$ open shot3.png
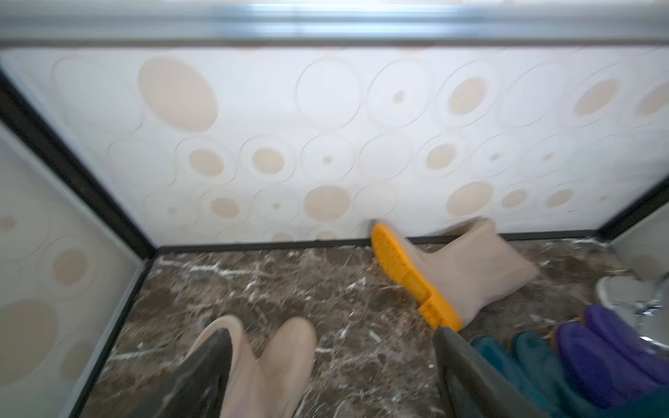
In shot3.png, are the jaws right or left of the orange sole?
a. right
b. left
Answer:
b. left
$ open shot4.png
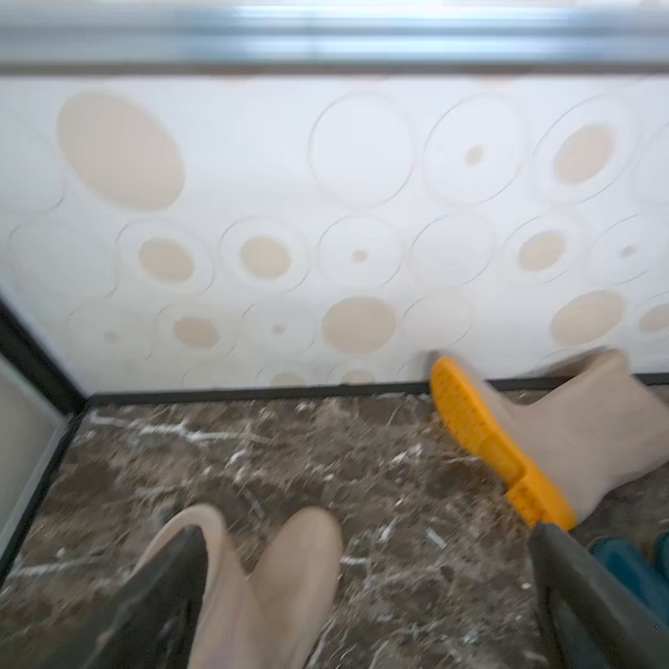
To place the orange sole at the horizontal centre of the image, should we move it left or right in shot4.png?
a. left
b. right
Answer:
a. left
